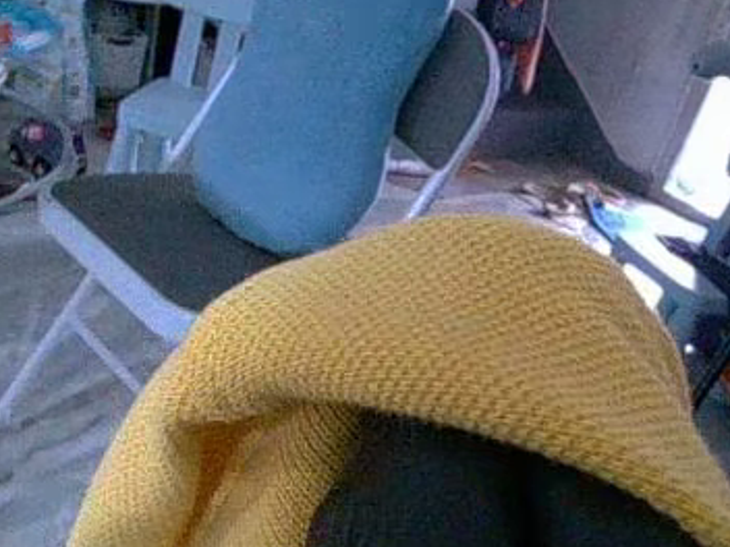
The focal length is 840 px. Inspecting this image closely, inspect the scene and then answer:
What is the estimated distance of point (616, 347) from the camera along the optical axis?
7.3 cm

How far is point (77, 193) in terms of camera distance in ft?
3.342

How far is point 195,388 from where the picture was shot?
0.277ft

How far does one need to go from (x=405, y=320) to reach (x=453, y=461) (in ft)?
0.040

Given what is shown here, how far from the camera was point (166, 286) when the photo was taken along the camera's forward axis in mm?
889

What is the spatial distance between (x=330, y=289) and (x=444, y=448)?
0.019 meters

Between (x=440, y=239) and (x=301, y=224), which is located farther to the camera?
(x=301, y=224)

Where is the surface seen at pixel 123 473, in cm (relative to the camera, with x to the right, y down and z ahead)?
(-2.7, 2.2, 9.5)

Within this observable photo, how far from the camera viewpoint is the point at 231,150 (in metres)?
1.038

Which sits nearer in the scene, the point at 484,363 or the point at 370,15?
the point at 484,363

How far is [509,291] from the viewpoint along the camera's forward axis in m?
0.073

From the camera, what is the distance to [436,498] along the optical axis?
0.206 ft

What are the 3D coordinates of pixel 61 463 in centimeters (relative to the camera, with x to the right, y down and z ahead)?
(-41.3, 25.9, 116.0)

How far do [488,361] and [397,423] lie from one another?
1.1 cm

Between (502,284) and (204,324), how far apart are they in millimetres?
31

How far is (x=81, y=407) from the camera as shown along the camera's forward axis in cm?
126.7

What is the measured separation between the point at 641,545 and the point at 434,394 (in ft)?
0.062

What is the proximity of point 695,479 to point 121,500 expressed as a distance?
0.203ft

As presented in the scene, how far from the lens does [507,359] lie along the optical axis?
0.066 metres

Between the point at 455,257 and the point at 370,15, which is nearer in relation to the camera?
the point at 455,257

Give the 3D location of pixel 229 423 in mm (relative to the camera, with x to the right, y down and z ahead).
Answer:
(-14, 16, 89)
